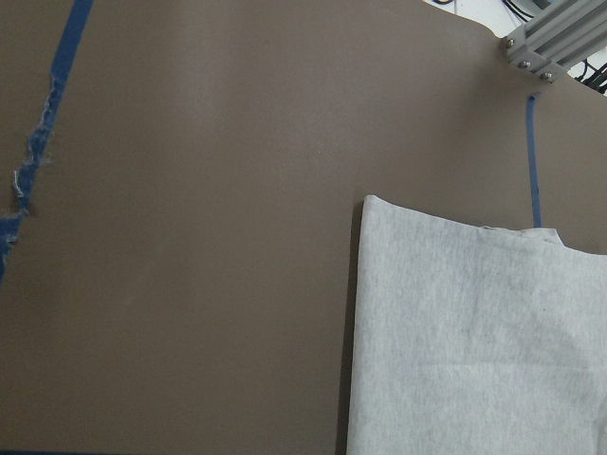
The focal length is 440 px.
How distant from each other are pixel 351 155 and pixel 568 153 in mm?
267

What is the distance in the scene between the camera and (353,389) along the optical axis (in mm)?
281

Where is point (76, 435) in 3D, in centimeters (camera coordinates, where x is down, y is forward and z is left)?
(10.2, 21.7, 11.2)

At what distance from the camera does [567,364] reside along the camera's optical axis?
36.7cm

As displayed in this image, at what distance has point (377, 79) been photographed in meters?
0.368

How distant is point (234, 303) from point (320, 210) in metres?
0.090

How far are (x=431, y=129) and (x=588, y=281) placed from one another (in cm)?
20.7

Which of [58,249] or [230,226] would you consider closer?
[58,249]

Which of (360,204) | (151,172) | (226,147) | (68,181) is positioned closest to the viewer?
(68,181)

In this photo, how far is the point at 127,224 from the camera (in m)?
0.254

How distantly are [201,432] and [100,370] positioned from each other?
64 millimetres

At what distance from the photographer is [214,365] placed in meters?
0.253

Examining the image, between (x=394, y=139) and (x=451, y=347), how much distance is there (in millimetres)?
167

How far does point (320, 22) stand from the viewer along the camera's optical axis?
358mm

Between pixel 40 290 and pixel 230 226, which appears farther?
pixel 230 226

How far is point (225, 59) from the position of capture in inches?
12.25

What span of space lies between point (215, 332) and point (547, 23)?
0.406 m

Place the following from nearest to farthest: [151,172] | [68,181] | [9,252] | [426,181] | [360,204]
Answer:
[9,252] < [68,181] < [151,172] < [360,204] < [426,181]

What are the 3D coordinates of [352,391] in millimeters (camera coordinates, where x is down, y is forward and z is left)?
(103, 281, -31)

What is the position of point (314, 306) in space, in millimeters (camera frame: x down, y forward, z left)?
(50, 289, -7)

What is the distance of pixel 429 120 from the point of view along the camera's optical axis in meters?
0.381

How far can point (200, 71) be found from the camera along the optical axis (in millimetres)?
300

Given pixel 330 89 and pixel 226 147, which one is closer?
pixel 226 147
